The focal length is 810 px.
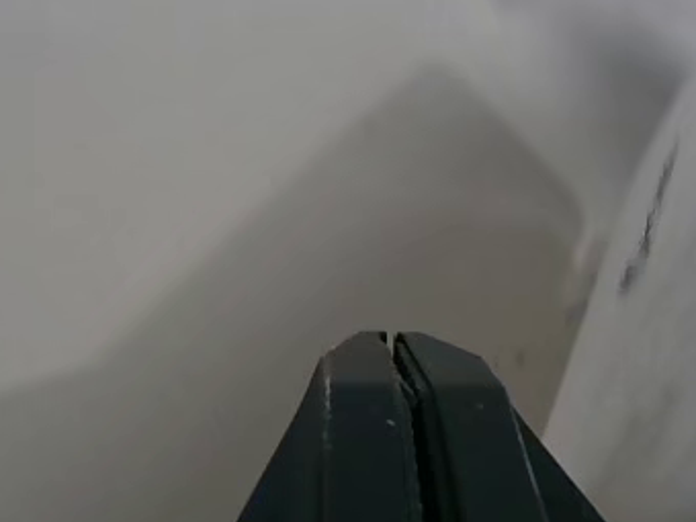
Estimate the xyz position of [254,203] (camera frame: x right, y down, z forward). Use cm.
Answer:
(-1.9, -1.2, 16.6)

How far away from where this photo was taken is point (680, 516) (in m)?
0.077

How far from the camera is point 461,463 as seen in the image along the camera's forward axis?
0.215 ft

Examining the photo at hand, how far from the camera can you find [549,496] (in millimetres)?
67

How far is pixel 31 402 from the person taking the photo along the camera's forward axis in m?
0.113

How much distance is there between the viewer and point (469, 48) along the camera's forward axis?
25.8 cm

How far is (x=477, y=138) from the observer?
224 millimetres

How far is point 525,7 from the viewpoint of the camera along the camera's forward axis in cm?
29.6

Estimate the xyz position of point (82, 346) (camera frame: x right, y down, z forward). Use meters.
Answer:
(-0.041, 0.013, 0.123)

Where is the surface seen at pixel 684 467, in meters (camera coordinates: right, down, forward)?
(0.034, 0.021, 0.080)

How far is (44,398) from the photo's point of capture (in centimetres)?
11.4

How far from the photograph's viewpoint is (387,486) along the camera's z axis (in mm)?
63
